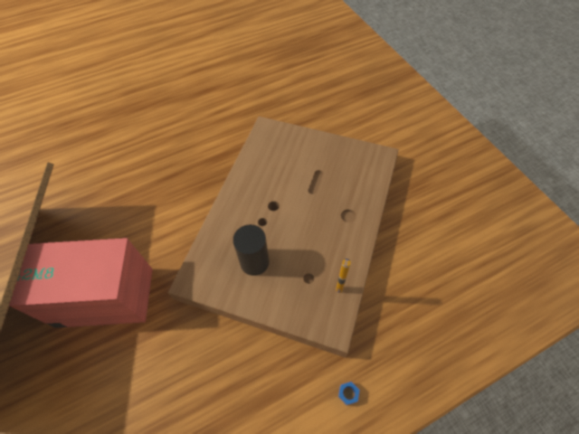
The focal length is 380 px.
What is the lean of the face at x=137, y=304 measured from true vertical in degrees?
Approximately 0°.
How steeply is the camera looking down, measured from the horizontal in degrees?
Approximately 59°.
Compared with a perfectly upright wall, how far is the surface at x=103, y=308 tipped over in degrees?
Approximately 0°.
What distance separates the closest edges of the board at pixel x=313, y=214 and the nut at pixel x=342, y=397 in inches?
Approximately 0.7 inches.
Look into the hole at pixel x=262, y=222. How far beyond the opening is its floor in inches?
Approximately 0.4 inches.
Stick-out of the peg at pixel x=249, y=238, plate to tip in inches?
Approximately 1.6 inches.
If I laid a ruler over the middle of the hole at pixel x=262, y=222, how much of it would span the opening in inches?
Approximately 0.3 inches.
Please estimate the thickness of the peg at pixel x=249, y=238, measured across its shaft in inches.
Approximately 0.9 inches.
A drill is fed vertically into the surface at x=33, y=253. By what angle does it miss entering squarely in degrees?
Approximately 0°.
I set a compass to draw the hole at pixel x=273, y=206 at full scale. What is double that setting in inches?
Approximately 0.4 inches.
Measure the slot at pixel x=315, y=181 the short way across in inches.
Approximately 0.3 inches.
